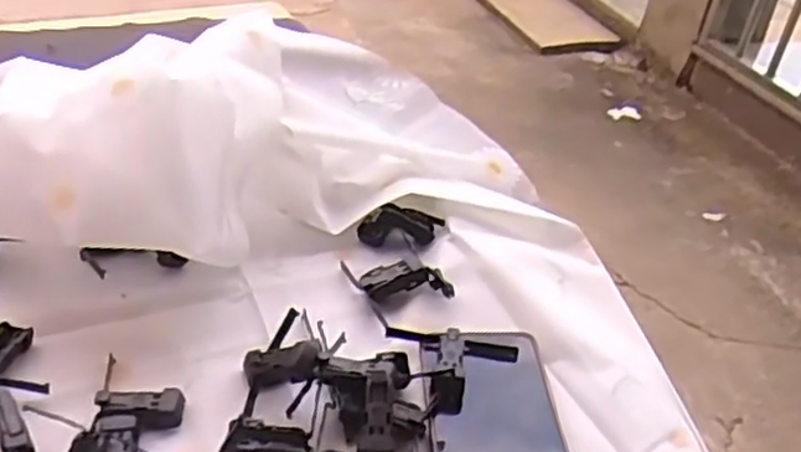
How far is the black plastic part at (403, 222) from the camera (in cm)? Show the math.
Edge pixels: (357, 226), (445, 225)
Physical size ≈ 6.8 cm
Apparent size = √((445 - 357)² + (226 - 225)²) = 88 px
Focal length ≈ 810 px
Depth = focal length · physical size / apparent size = 810 · 6.8 / 88 = 62.6 cm
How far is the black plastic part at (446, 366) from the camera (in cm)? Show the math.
Edge pixels: (385, 329), (517, 359)
Physical size ≈ 8.3 cm
Apparent size = √((517 - 385)² + (359 - 329)²) = 135 px
Depth = focal length · physical size / apparent size = 810 · 8.3 / 135 = 49.8 cm
